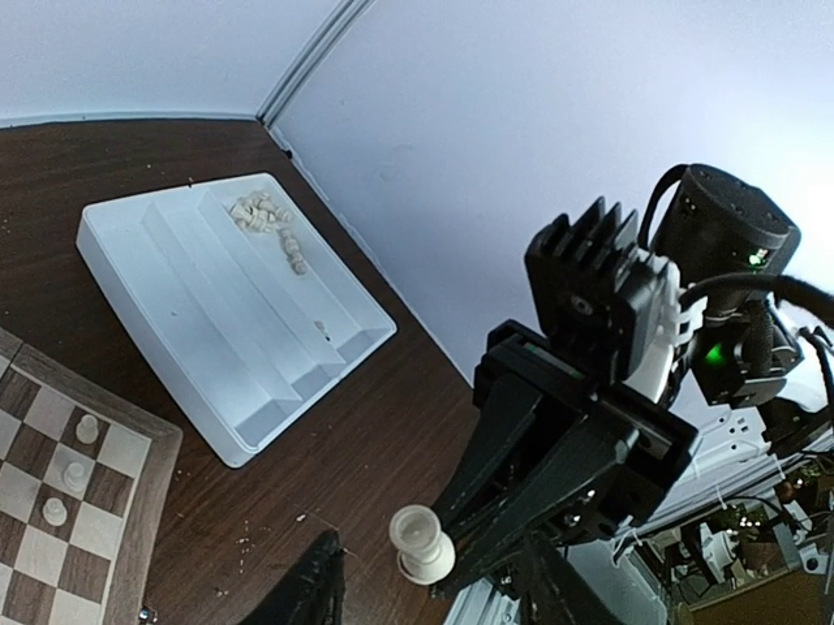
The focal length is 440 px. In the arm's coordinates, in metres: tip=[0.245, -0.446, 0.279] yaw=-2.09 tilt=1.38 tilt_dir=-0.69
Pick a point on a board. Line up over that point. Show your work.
Board: at (80, 572)
Spot straight below the gripper: (175, 622)
Gap right in the picture ≈ -0.073 m
Gap up in the picture ≈ 0.003 m
Picture right, in the arm's axes = (cos(yaw), sin(yaw)) = (cos(-2.09), sin(-2.09)) = (-0.496, -0.868)
Picture up, in the arm's axes = (-sin(yaw), cos(yaw)) = (0.868, -0.496)
Move = gap right × picture right + gap up × picture up = -0.073 × (-0.496, -0.868) + 0.003 × (0.868, -0.496) = (0.039, 0.062) m
New position = tip + move = (0.245, -0.446) + (0.039, 0.062) = (0.284, -0.384) m
Length of the move = √(0.039² + 0.062²) = 0.073 m
Lined up already (within 0.02 m)? 0.073 ≥ 0.02, so no
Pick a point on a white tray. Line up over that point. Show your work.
White tray: at (206, 293)
Spot straight below the gripper: (175, 622)
Gap right in the picture ≈ -0.085 m (as if seen from straight overhead; perspective puts the point's pixel right of the landing spot)
Gap up in the picture ≈ 0.291 m
Picture right, in the arm's axes = (cos(yaw), sin(yaw)) = (cos(-2.09), sin(-2.09)) = (-0.496, -0.868)
Picture up, in the arm's axes = (-sin(yaw), cos(yaw)) = (0.868, -0.496)
Move = gap right × picture right + gap up × picture up = -0.085 × (-0.496, -0.868) + 0.291 × (0.868, -0.496) = (0.295, -0.071) m
New position = tip + move = (0.245, -0.446) + (0.295, -0.071) = (0.540, -0.517) m
Length of the move = √(0.295² + (-0.071)²) = 0.303 m
Lined up already (within 0.02 m)? 0.303 ≥ 0.02, so no
